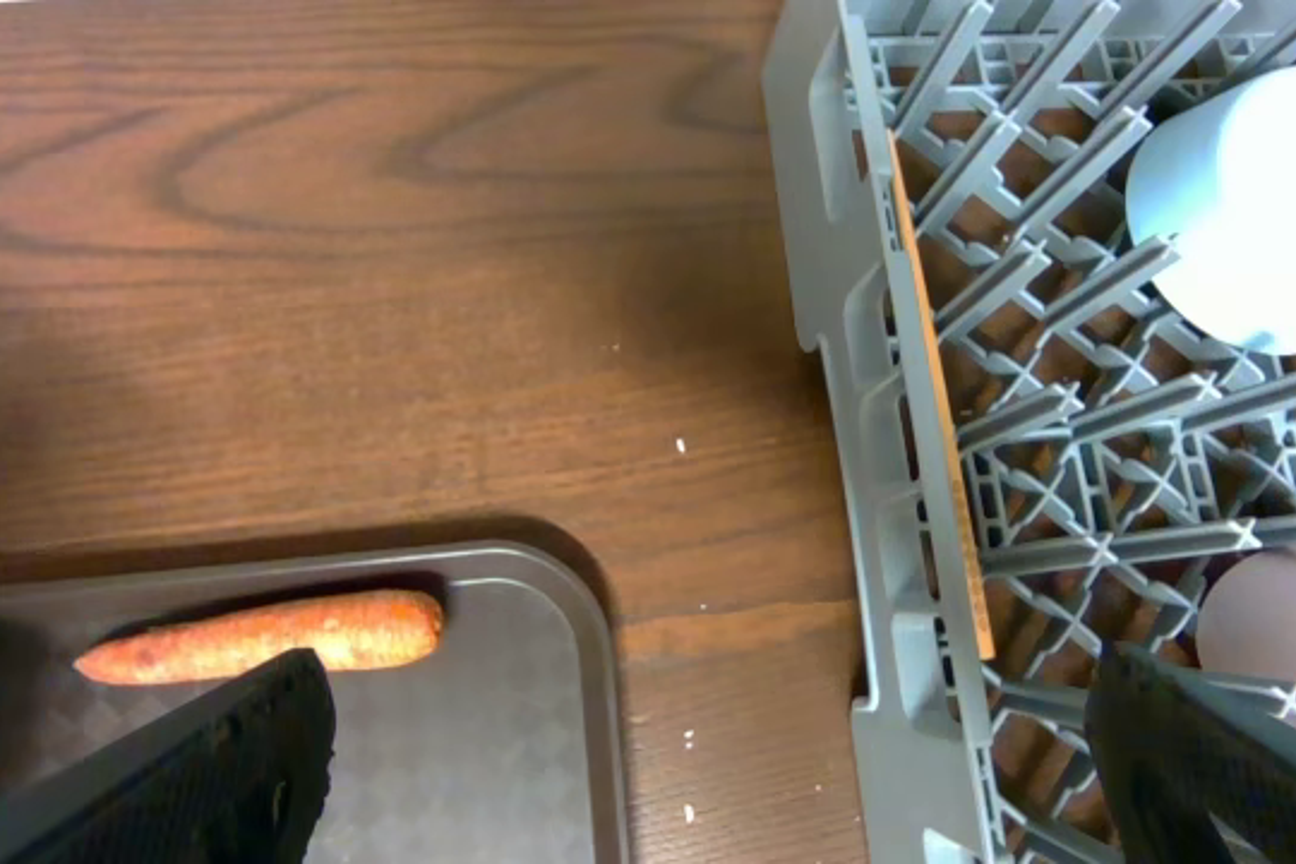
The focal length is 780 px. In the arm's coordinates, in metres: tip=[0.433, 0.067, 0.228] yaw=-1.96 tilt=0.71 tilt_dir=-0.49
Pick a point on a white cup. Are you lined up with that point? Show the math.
White cup: at (1292, 178)
Where the gripper would land if it went straight down: (644, 668)
Gap right in the picture ≈ 0.233 m
Gap up in the picture ≈ 0.178 m
Picture right, in the arm's axes = (cos(yaw), sin(yaw)) = (cos(-1.96), sin(-1.96)) = (-0.379, -0.925)
Picture up, in the arm's axes = (-sin(yaw), cos(yaw)) = (0.925, -0.379)
Move = gap right × picture right + gap up × picture up = 0.233 × (-0.379, -0.925) + 0.178 × (0.925, -0.379) = (0.076, -0.283) m
New position = tip + move = (0.433, 0.067) + (0.076, -0.283) = (0.509, -0.216) m
Length of the move = √(0.076² + (-0.283)²) = 0.293 m
Lined up (within 0.02 m)? 0.293 ≥ 0.02, so no
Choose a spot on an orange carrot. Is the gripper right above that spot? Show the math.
Orange carrot: at (375, 627)
Where the gripper would land if it went straight down: (644, 668)
Gap right in the picture ≈ -0.100 m
Gap up in the picture ≈ 0.014 m
Picture right, in the arm's axes = (cos(yaw), sin(yaw)) = (cos(-1.96), sin(-1.96)) = (-0.379, -0.925)
Picture up, in the arm's axes = (-sin(yaw), cos(yaw)) = (0.925, -0.379)
Move = gap right × picture right + gap up × picture up = -0.100 × (-0.379, -0.925) + 0.014 × (0.925, -0.379) = (0.051, 0.087) m
New position = tip + move = (0.433, 0.067) + (0.051, 0.087) = (0.484, 0.154) m
Length of the move = √(0.051² + 0.087²) = 0.101 m
Lined up (within 0.02 m)? 0.101 ≥ 0.02, so no
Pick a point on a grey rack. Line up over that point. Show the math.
Grey rack: at (1174, 457)
Where the gripper would land if it went straight down: (644, 668)
Gap right in the picture ≈ 0.232 m
Gap up in the picture ≈ 0.092 m
Picture right, in the arm's axes = (cos(yaw), sin(yaw)) = (cos(-1.96), sin(-1.96)) = (-0.379, -0.925)
Picture up, in the arm's axes = (-sin(yaw), cos(yaw)) = (0.925, -0.379)
Move = gap right × picture right + gap up × picture up = 0.232 × (-0.379, -0.925) + 0.092 × (0.925, -0.379) = (-0.003, -0.249) m
New position = tip + move = (0.433, 0.067) + (-0.003, -0.249) = (0.430, -0.182) m
Length of the move = √((-0.003)² + (-0.249)²) = 0.249 m
Lined up already (within 0.02 m)? 0.249 ≥ 0.02, so no
